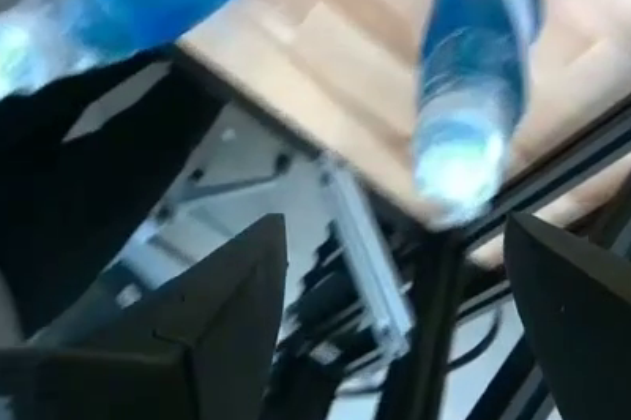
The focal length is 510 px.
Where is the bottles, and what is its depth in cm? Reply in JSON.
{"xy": [464, 109], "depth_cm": 15.4}
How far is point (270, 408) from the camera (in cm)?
48.7
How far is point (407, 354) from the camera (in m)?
0.317
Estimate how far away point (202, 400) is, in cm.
6.1
